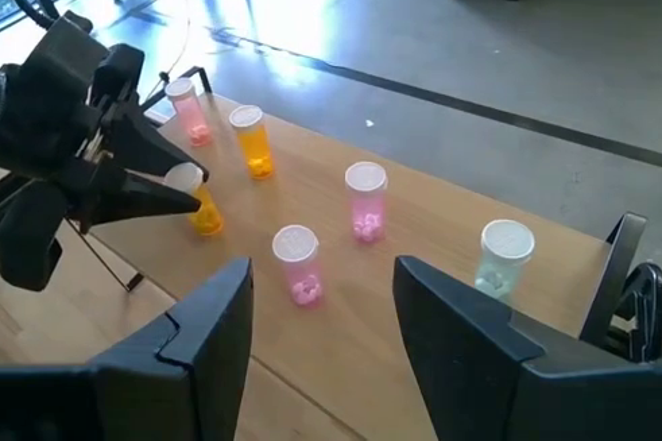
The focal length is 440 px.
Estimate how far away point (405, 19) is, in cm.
240.5
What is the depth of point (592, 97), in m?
1.810
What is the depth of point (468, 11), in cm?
237.0
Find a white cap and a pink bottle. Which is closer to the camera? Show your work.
White cap: at (294, 244), depth ~ 25.8 cm
Pink bottle: at (366, 173), depth ~ 28.6 cm
Comparison: 25.8 < 28.6
Answer: white cap
